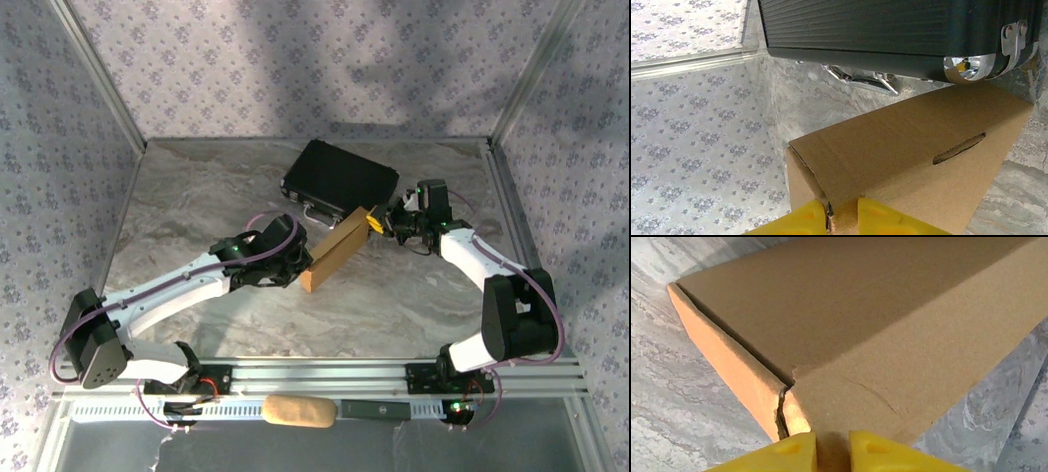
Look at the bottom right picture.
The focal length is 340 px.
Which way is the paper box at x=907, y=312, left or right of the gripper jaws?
The paper box at x=907, y=312 is positioned to the gripper's right.
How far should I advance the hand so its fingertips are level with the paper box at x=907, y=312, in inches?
Only counting the approach direction, the paper box at x=907, y=312 is forward of the fingertip plane by 1.1 in.
